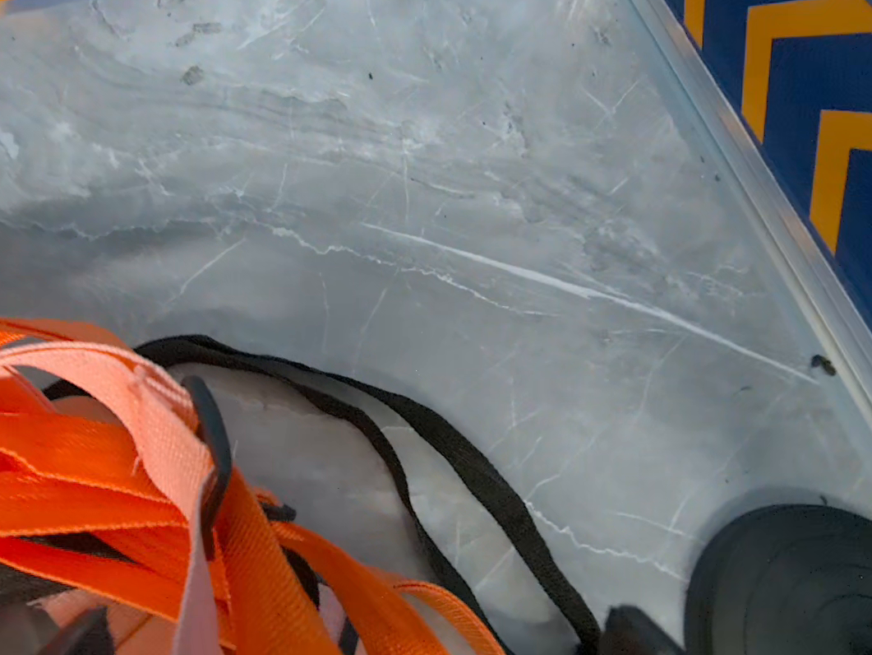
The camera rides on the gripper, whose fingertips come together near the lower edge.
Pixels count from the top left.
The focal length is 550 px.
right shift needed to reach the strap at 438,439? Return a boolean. True
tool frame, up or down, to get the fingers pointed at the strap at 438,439 Down
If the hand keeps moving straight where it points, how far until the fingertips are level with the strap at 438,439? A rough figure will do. Approx. 0.14 m
